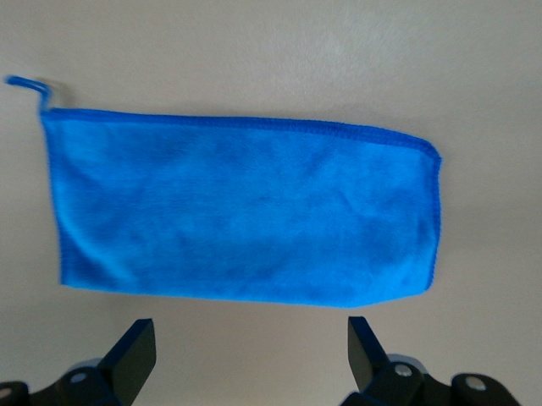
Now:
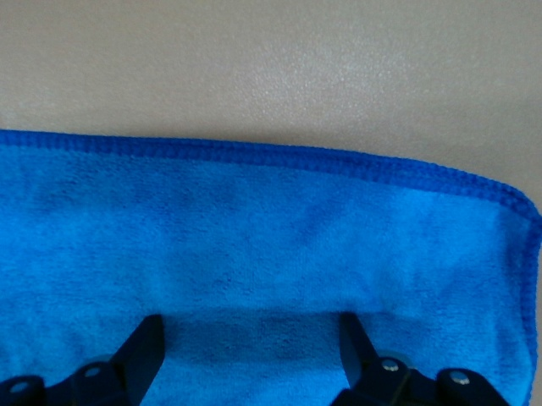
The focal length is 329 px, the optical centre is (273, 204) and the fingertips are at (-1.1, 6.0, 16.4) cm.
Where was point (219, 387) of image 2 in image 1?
[262, 261]
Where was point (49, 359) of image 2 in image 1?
[166, 245]
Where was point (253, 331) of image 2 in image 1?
[281, 227]
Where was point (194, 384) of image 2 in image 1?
[248, 259]
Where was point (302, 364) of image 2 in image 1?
[310, 247]
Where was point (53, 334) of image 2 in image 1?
[169, 230]
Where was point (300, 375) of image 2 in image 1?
[309, 254]
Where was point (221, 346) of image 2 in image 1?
[263, 236]
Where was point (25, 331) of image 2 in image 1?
[153, 228]
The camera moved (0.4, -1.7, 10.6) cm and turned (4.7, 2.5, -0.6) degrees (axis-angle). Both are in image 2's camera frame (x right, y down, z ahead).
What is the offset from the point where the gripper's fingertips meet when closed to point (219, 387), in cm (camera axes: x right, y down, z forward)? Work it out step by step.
Match in image 1: (262, 261)
Lens distortion: small
Corrected for the turn = (262, 261) rotated by (-4.7, -2.5, 0.6) degrees = (247, 289)
Parallax in y = 289 − 387 = -98 px
Pixels from centre = 289 − 204 = 85 px
Depth = (focal length × move down − pixels from centre × move ahead) / parallax = (329 × (-1.7) − 85 × 10.6) / (-98) = (-559.3 − 901) / (-98) = -1460.3 / (-98) = 14.9 cm
Right of the camera = (x − centre x) × depth / focal length = (219 − 273) × 14.9 / 329 = -2.4 cm
Down from the camera = (y − centre y) × depth / focal length = (387 − 204) × 14.9 / 329 = 8.3 cm
From the fingertips = (right, down, depth) − fingertips = (-2.4, 8.3, 14.9) − (-1.1, 6.0, 16.4) = (-1.3, 2.3, -1.5) cm
Is that point where the fingertips would close? no
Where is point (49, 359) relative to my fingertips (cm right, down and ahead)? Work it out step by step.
Match in image 1: (166, 245)
Lens distortion: small
Corrected for the turn = (166, 245) rotated by (-4.7, -2.5, 0.6) degrees = (148, 272)
Parallax in x = 148 − 49 = 99 px
Pixels from centre = 148 − 273 = -125 px
Depth = (focal length × move right − pixels from centre × move ahead) / parallax = (329 × 0.4 − (-125) × 10.6) / 99 = (131.6 − (-1325)) / 99 = 1456.6 / 99 = 14.7 cm
Right of the camera ≈ -10.2 cm
Down from the camera ≈ 7.0 cm
From the fingertips = (right, down, depth) − fingertips = (-10.2, 7.0, 14.7) − (-1.1, 6.0, 16.4) = (-9.1, 1.0, -1.7) cm
Is that point where the fingertips would close? no
